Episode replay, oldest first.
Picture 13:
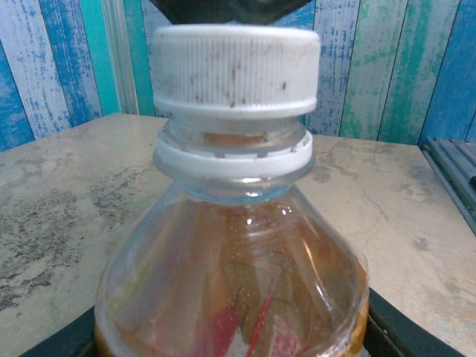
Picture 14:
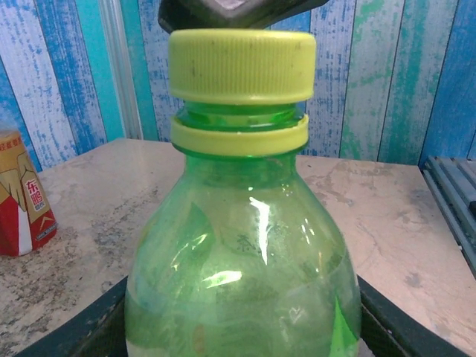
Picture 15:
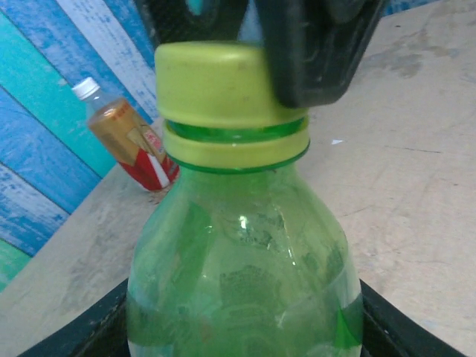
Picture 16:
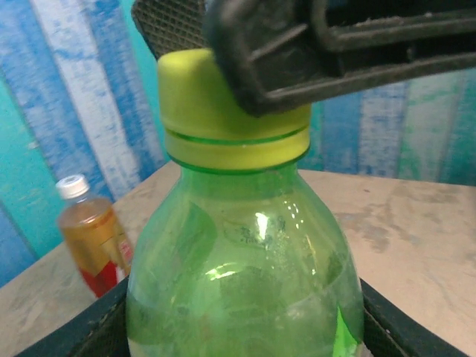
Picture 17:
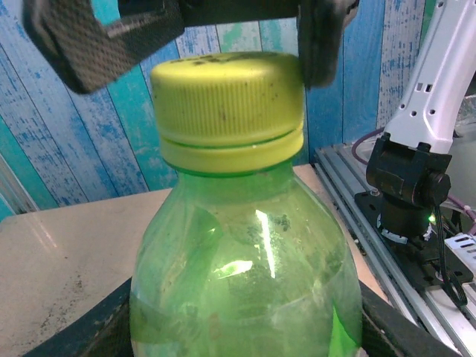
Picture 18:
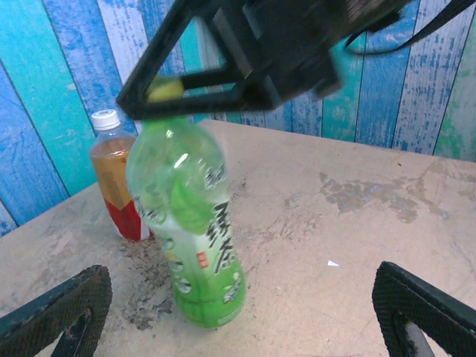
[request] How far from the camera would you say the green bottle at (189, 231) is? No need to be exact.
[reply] about 20cm
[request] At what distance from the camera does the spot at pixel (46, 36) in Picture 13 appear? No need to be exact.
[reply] about 57cm
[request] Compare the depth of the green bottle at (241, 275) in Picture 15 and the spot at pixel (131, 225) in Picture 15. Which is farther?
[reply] the spot at pixel (131, 225) in Picture 15
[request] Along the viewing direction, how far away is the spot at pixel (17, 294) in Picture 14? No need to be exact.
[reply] about 29cm
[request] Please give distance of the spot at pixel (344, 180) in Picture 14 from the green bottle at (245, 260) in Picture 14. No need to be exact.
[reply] about 48cm
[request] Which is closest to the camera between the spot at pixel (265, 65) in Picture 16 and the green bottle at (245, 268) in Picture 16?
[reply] the spot at pixel (265, 65) in Picture 16
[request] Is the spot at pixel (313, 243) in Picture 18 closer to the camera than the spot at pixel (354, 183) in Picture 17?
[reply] yes
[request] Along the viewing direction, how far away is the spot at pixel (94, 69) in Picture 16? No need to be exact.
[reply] about 59cm
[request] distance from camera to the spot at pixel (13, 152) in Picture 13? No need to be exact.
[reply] about 50cm
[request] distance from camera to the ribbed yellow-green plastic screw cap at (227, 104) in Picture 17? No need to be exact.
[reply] about 5cm
